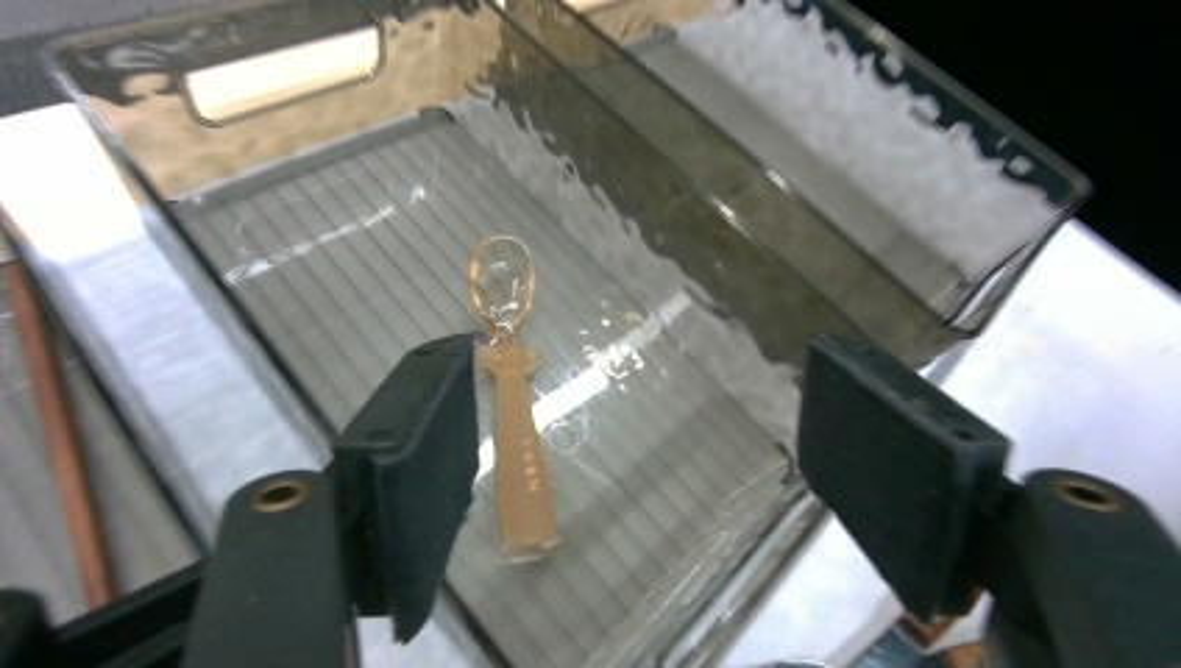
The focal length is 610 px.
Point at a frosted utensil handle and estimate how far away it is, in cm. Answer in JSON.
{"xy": [530, 535], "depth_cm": 20.5}
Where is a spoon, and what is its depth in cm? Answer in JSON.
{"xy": [502, 260], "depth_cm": 27.9}
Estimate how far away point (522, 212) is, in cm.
29.6
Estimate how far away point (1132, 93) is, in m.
0.425
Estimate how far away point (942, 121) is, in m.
0.319
